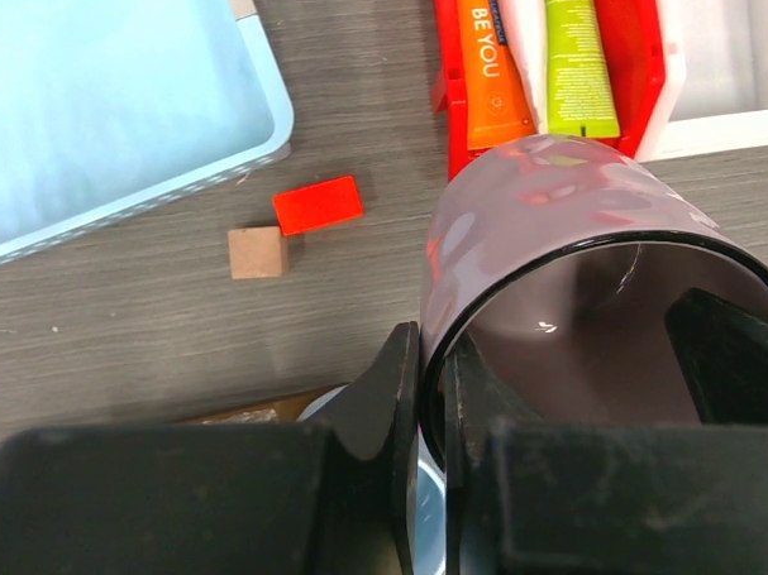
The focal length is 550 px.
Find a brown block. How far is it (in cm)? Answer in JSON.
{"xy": [257, 252], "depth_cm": 32.7}
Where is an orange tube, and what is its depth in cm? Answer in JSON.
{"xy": [494, 63], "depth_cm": 31.8}
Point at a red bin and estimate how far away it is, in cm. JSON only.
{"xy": [633, 44], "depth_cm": 31.1}
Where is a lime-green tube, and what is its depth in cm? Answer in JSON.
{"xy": [572, 57], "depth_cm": 32.4}
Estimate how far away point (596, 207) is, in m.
0.12
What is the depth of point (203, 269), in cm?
35.2
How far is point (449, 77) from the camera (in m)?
0.29
